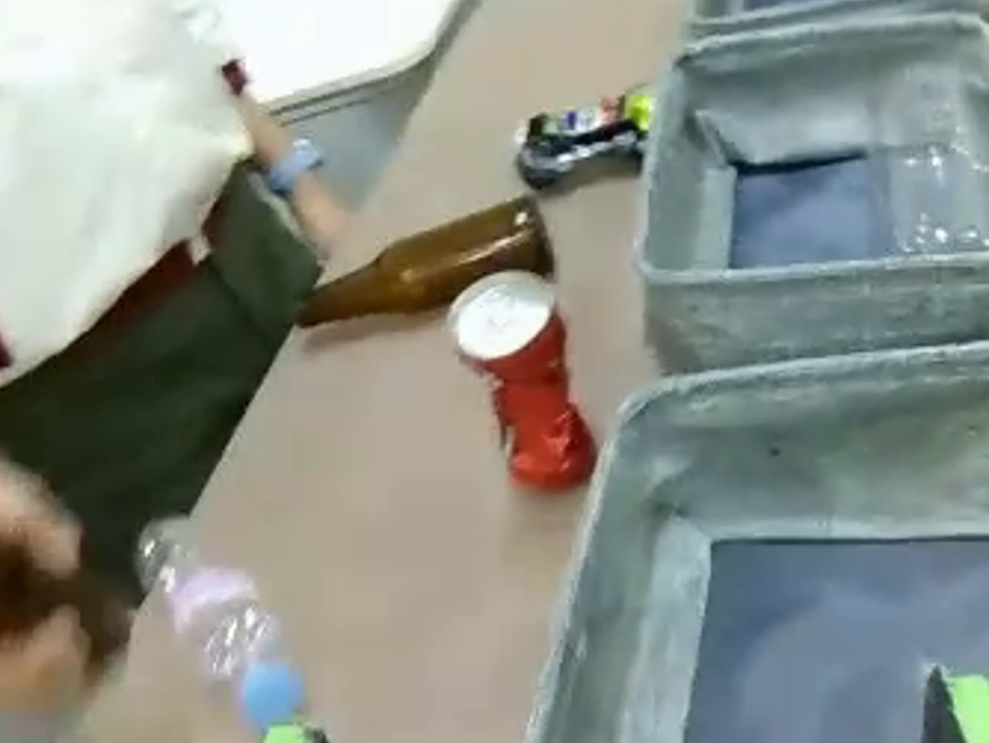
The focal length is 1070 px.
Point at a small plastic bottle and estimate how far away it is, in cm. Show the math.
Position in the image: (220, 620)
Opposite edges: (186, 647), (257, 598)
Size in pixels = √((257 − 186)² + (647 − 598)²) = 86 px
True size ≈ 4.6 cm
Distance from the camera = focal length × true size / size in pixels = 1070 × 4.6 / 86 = 57.2 cm
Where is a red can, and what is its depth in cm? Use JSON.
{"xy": [510, 335], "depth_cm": 50.3}
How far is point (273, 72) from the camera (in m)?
1.334
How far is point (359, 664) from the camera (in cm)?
55.1
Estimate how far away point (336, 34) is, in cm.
134.9
